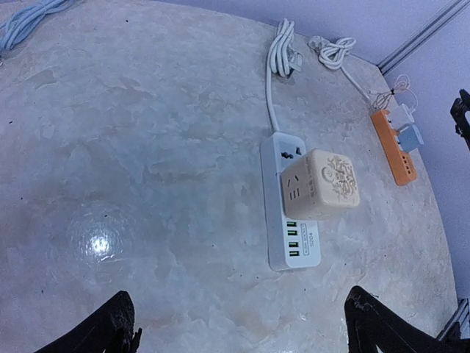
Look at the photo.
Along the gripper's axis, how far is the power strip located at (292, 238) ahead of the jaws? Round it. about 14 centimeters
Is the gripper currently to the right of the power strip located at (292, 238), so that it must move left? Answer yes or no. no
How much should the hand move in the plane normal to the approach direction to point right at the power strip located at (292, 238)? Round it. 6 centimeters to the right, then 8 centimeters down
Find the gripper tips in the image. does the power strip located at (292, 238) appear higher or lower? higher
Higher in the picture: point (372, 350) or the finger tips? the finger tips
